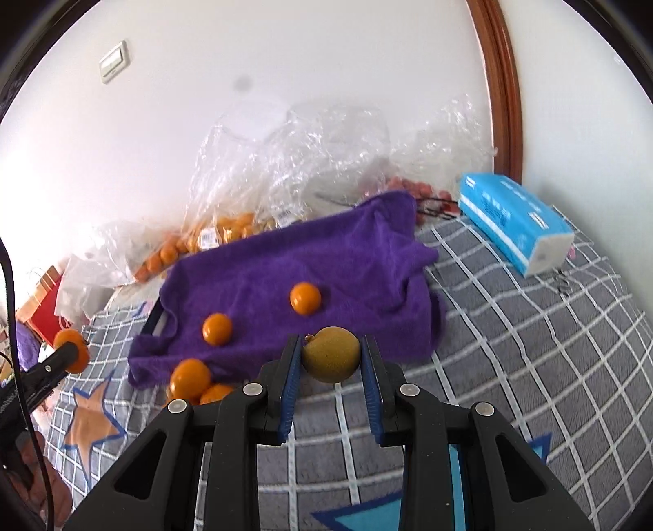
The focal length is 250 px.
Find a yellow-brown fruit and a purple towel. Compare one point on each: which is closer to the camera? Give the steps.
Yellow-brown fruit: pixel (332, 353), depth ≈ 10.9 cm
Purple towel: pixel (310, 269), depth ≈ 31.2 cm
Comparison: 10.9 < 31.2
Closer: yellow-brown fruit
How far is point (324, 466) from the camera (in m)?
0.14
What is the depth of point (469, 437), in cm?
5.9
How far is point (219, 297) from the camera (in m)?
0.32
